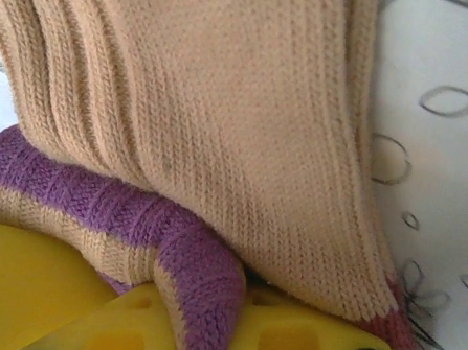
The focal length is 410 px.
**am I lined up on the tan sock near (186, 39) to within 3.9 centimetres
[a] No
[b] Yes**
[a] No

